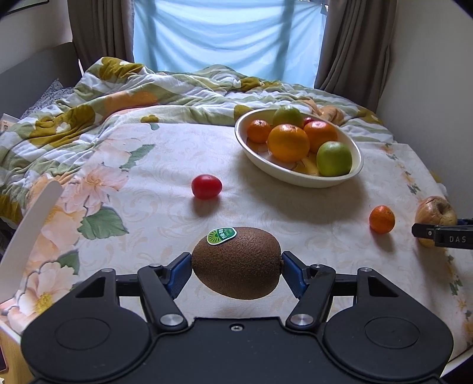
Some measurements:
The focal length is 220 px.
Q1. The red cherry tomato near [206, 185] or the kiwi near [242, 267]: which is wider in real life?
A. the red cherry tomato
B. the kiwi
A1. B

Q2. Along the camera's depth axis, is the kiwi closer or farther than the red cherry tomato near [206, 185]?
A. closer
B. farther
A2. A

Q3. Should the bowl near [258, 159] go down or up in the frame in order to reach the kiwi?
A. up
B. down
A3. B

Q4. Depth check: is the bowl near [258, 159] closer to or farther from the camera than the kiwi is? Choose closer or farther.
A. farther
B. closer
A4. A

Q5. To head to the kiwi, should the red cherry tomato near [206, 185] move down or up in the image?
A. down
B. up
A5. A

